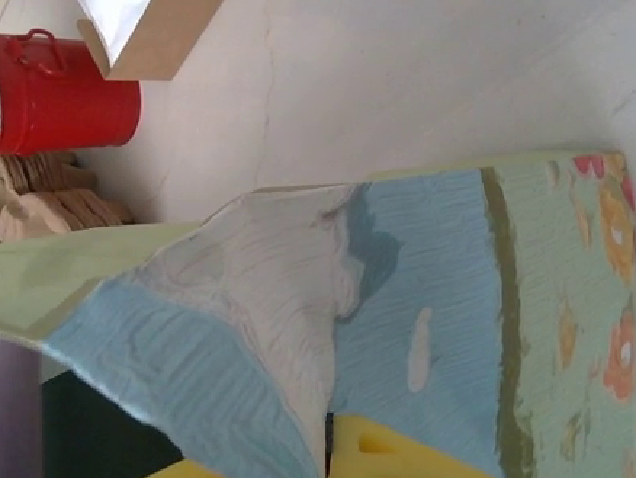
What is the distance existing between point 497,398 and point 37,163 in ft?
1.55

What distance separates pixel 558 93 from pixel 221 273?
236 millimetres

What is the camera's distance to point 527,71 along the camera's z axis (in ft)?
0.90

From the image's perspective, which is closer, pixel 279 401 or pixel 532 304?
pixel 279 401

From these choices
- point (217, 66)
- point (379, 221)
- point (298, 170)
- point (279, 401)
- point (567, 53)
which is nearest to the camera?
point (279, 401)

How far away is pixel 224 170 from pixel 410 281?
0.33 m

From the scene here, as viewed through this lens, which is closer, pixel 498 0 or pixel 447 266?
pixel 447 266

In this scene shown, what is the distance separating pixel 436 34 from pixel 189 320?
10.60 inches

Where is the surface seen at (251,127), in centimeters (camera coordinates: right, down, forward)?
(-4.7, -7.9, 40.4)

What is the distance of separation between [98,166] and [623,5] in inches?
18.33

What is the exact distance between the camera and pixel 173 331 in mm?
69

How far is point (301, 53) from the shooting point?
0.36 metres

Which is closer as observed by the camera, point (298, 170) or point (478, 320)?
point (478, 320)

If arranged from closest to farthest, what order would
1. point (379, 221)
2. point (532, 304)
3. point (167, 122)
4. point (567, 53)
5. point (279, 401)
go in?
point (279, 401), point (379, 221), point (532, 304), point (567, 53), point (167, 122)

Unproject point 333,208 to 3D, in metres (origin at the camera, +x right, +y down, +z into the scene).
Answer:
(0.003, -0.006, 0.105)

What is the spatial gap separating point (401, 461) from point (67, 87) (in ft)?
1.44

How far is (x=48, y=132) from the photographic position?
0.44 m

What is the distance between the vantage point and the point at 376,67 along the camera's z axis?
32.8cm

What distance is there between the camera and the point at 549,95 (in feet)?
0.88

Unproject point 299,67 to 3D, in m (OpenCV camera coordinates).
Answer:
(-0.012, -0.110, 0.365)

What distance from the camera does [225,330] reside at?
7.3 cm

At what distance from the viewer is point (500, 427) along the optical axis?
0.15 m

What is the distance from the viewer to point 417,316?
0.12 metres
